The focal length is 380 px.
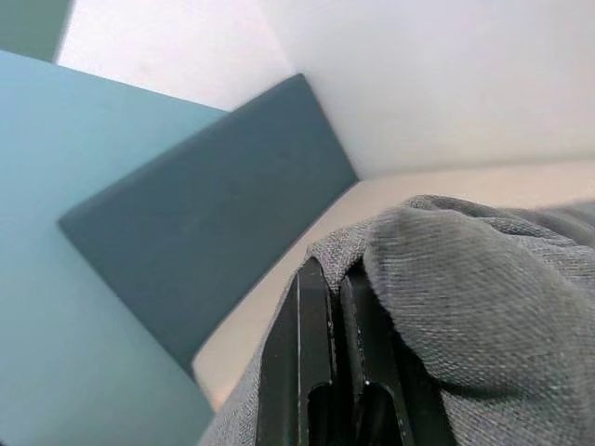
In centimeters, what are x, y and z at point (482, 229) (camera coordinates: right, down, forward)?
(3.4, 0.2, 6.8)

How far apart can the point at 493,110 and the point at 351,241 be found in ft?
3.040

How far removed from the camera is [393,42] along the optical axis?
0.917 meters

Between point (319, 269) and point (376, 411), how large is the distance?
0.034 m

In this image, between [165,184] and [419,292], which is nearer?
[419,292]

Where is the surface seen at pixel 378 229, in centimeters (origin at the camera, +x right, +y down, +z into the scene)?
(1.7, 0.3, 8.1)

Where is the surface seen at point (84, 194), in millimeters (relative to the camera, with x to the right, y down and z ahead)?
(-563, -61, 995)

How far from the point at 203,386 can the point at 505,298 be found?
3.145 feet

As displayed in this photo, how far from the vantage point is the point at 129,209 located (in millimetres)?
952

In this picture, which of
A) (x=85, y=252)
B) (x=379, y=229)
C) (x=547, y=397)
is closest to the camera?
(x=547, y=397)

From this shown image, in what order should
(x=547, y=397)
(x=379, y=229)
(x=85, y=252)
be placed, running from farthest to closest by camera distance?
(x=85, y=252), (x=379, y=229), (x=547, y=397)

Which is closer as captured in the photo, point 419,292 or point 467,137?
point 419,292

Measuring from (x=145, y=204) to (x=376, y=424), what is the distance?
99.2cm

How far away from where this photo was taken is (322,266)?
9.1 centimetres

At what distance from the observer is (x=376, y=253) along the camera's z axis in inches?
3.07

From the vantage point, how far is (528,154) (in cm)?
87.5

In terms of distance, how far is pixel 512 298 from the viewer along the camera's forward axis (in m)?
0.061

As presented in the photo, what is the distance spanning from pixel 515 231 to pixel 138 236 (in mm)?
982

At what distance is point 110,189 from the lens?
954mm

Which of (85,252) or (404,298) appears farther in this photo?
(85,252)

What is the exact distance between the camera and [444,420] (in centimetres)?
6.1

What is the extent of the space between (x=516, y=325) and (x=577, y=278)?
0.047 metres

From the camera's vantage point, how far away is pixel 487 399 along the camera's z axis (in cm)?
6.1
